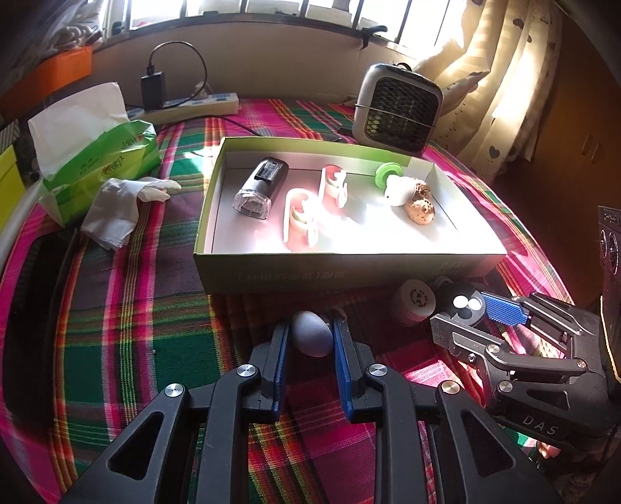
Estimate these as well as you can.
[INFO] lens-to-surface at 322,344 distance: 107 millimeters.
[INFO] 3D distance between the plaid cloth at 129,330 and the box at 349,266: 135 millimeters.
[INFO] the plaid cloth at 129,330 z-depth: 108 millimeters.
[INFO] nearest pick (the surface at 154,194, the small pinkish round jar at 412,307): The small pinkish round jar at 412,307.
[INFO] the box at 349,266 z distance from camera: 129 millimeters.
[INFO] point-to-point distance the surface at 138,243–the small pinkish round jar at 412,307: 195 millimeters.
